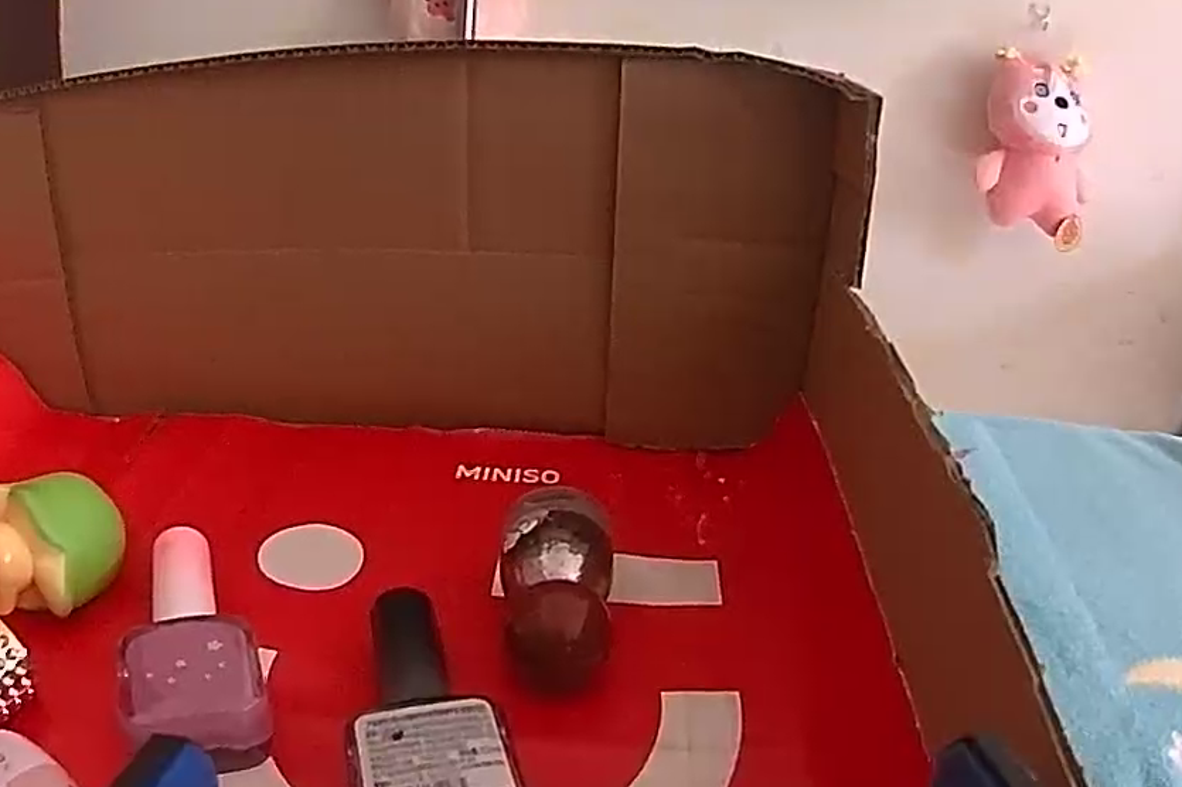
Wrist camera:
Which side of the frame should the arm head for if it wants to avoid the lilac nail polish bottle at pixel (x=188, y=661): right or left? right
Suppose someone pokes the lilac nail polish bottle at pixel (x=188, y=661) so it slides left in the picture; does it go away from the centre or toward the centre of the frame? away from the centre
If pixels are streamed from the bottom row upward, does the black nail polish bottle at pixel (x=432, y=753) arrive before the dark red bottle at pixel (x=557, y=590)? yes
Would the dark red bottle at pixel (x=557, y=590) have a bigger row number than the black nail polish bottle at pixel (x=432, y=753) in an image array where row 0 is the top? no
